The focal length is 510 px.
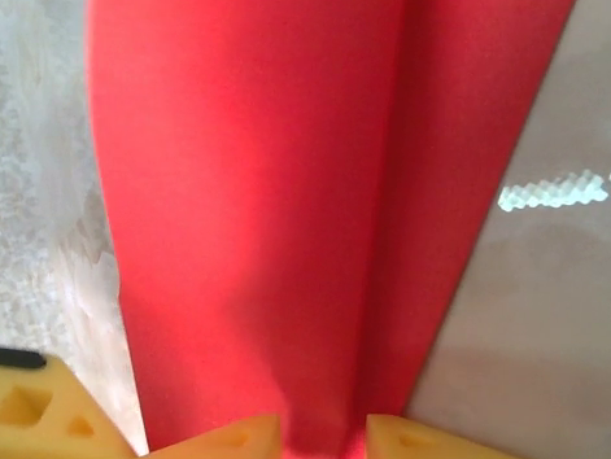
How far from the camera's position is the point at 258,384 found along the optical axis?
102mm

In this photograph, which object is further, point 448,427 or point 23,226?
point 23,226

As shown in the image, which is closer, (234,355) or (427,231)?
(427,231)

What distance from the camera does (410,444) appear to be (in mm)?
77

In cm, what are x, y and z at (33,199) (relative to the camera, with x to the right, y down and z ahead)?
(-14.4, -1.6, 27.3)

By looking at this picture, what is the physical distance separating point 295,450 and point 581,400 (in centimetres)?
5.8

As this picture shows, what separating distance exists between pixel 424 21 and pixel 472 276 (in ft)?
0.121

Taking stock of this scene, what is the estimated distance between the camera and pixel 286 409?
101 millimetres

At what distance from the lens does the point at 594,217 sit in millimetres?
60

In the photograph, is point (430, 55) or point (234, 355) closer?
point (430, 55)

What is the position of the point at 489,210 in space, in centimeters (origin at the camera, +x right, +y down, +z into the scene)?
(2.6, -0.3, 7.1)

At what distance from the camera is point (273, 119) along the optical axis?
0.285 ft

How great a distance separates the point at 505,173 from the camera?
68 mm

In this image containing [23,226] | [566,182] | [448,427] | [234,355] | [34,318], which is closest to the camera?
[566,182]

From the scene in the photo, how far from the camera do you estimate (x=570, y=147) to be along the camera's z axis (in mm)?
61

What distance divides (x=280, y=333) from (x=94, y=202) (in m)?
0.131

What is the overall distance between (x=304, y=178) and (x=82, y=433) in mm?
72

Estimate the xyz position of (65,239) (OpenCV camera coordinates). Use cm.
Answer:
(-11.1, 0.5, 23.9)

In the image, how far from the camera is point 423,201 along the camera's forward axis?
0.076 meters

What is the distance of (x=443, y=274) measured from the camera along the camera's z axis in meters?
0.078

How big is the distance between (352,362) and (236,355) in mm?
24

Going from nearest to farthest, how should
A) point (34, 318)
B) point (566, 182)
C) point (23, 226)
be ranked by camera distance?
point (566, 182) < point (23, 226) < point (34, 318)

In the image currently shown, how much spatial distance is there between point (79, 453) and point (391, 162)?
0.081m
